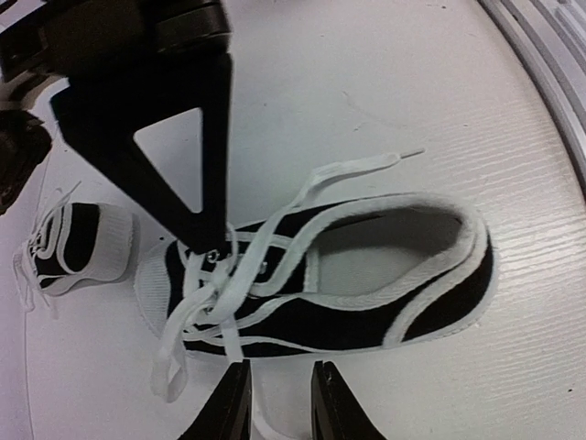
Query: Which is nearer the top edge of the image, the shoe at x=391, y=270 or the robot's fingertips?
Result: The shoe at x=391, y=270 is closer to the top edge than the robot's fingertips.
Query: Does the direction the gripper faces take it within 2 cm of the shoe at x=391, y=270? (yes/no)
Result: No
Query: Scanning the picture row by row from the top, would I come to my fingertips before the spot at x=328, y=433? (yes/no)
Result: Yes.
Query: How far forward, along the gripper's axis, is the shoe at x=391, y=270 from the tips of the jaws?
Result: Around 64 mm to go.
